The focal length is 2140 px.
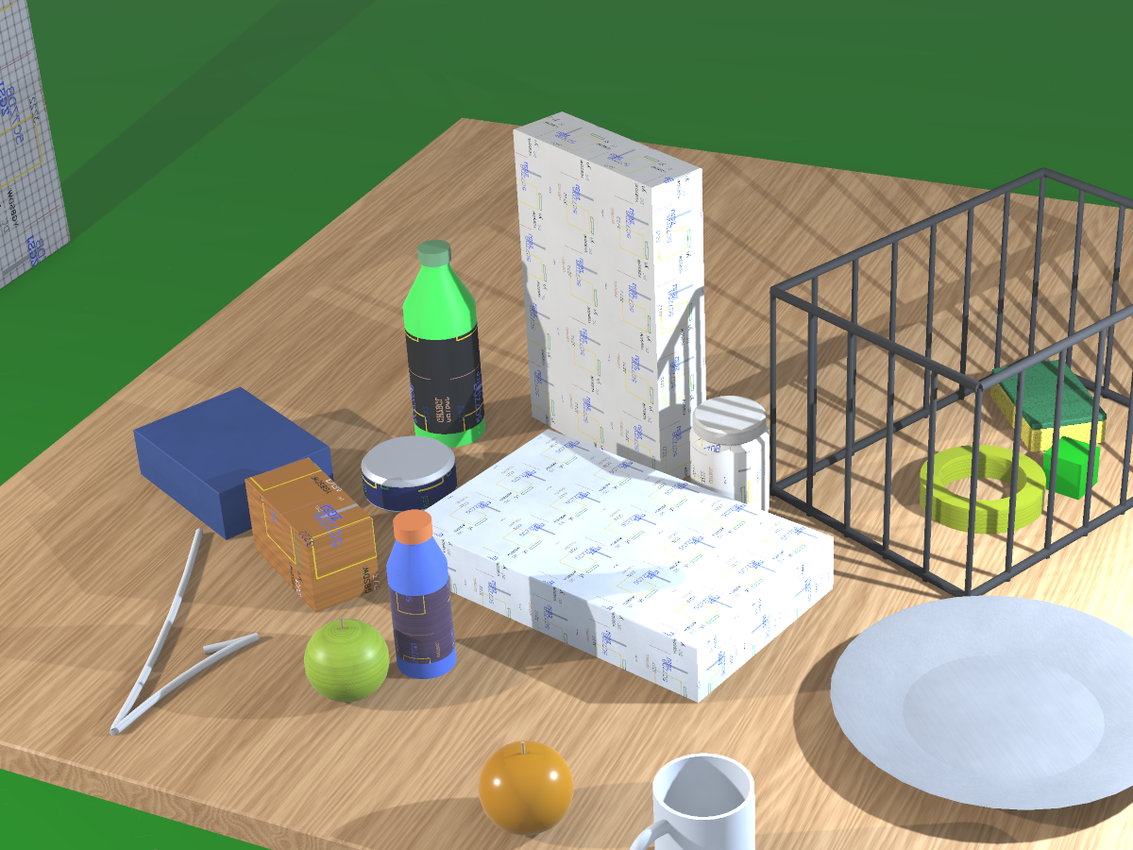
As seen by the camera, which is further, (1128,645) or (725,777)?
(1128,645)

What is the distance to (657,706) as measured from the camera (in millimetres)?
1659

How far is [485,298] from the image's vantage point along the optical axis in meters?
2.272

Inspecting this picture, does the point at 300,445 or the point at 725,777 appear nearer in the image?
the point at 725,777

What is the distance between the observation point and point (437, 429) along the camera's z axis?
200.2 cm

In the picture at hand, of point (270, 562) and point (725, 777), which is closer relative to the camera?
point (725, 777)

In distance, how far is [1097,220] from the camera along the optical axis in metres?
2.362

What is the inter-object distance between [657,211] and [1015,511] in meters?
0.402

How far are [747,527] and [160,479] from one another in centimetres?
55.6

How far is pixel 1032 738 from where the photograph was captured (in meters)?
1.598

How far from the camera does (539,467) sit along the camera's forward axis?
1.871 metres

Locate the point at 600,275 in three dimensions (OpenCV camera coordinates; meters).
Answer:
(0.029, -0.132, 1.880)

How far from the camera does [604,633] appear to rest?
1.697m

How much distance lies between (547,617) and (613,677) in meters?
0.081

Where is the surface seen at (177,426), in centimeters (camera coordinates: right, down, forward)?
(-35.9, 0.1, 197.2)

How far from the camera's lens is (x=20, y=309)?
4071 mm

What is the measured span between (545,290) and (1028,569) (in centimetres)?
50.2

